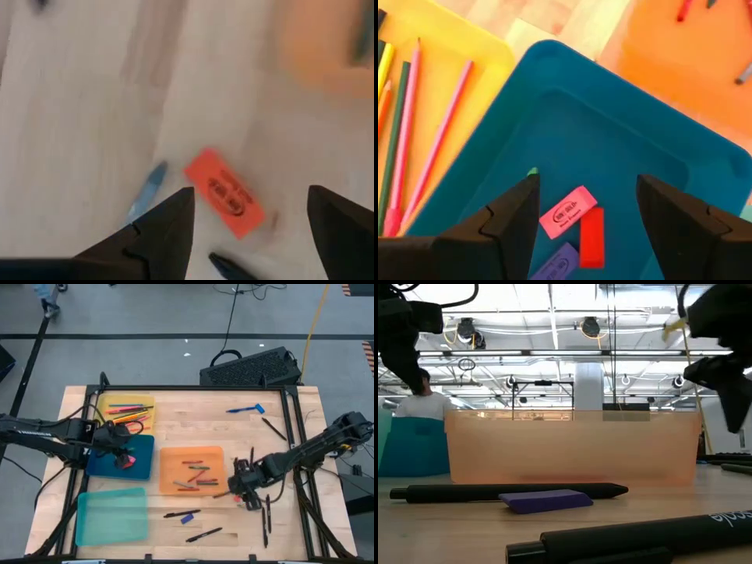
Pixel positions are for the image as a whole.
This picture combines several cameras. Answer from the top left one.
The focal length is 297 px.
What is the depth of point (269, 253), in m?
0.162
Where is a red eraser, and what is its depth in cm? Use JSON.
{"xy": [223, 192], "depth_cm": 16.1}
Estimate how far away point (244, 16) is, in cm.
15.6
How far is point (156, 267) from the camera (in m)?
0.064
